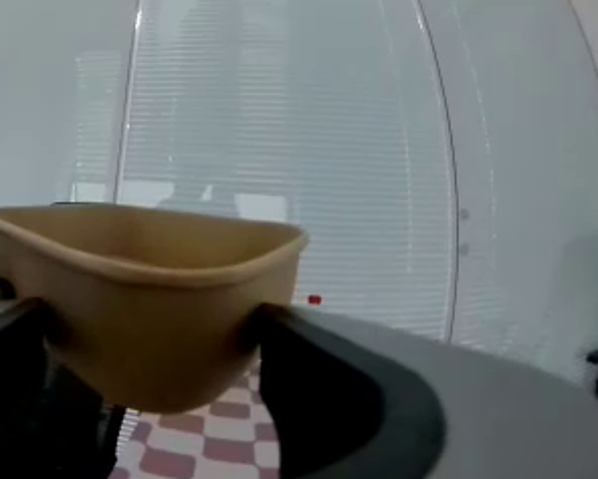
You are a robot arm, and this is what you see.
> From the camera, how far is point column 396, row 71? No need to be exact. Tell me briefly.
The depth is 998 mm.
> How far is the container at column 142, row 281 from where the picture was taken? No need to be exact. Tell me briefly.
64 mm, roughly.
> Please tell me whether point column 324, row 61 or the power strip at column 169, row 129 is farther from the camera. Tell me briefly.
I can't tell, because I don't see any power strip.
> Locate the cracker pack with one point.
I don't see a cracker pack.
